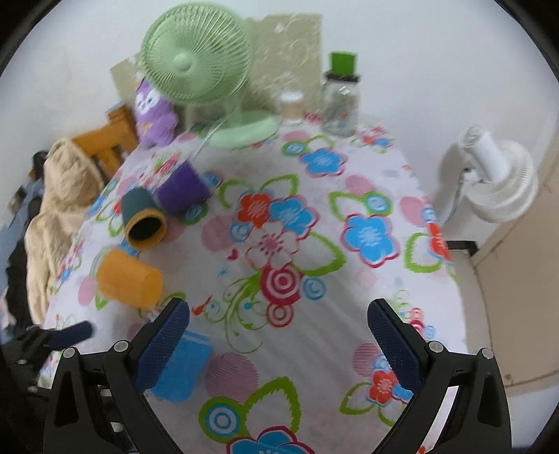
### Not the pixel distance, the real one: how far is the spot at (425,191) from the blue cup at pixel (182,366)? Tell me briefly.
My estimate is 35.0 in.

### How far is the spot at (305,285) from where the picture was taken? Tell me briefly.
Around 9.4 in.

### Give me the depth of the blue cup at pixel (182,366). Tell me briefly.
That's 7.6 in.

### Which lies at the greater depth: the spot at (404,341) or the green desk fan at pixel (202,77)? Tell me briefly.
It's the green desk fan at pixel (202,77).

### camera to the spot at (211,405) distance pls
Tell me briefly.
The spot at (211,405) sits about 6.6 in away.

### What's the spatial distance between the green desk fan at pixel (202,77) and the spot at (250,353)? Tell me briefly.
approx 15.8 in

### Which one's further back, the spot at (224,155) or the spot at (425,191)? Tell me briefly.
I think the spot at (425,191).

